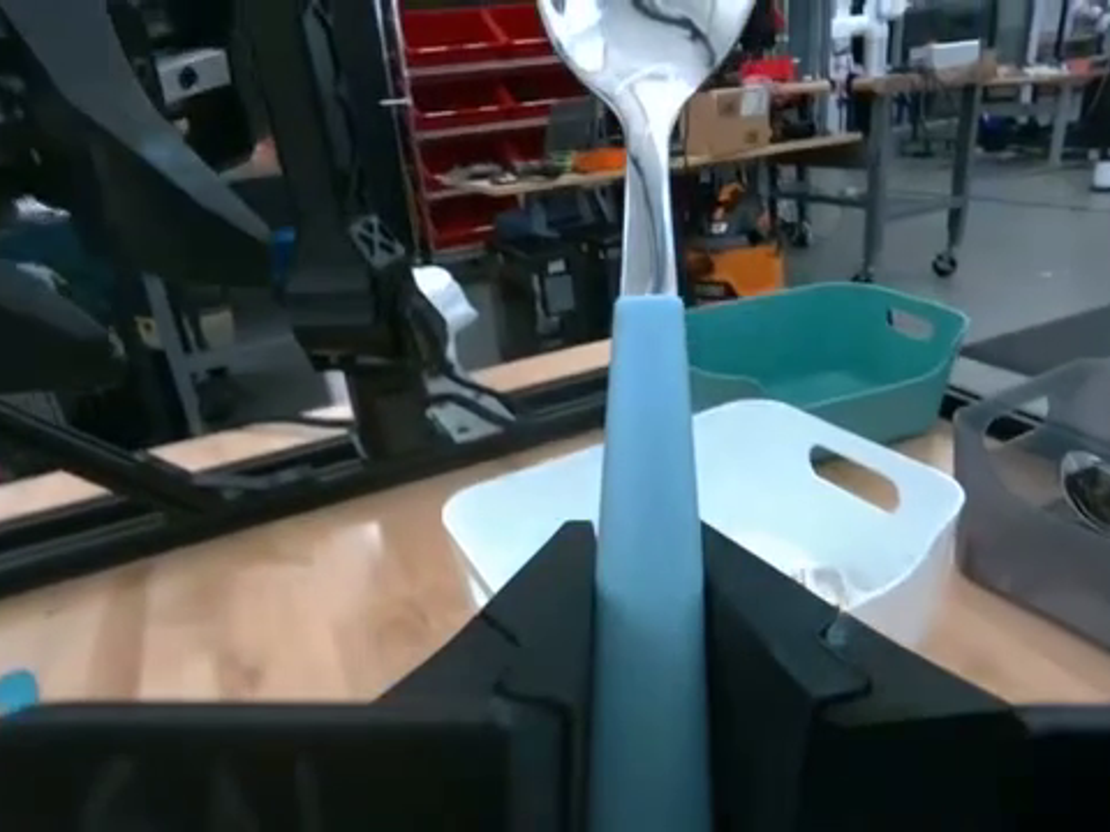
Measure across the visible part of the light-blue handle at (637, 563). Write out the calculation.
True span: about 1.2 cm
Opposite edges: (597, 563), (701, 563)
Span in the image = 701 - 597 = 104 px
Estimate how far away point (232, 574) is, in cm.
44.7
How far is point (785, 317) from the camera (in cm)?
59.3
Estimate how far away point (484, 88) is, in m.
4.009
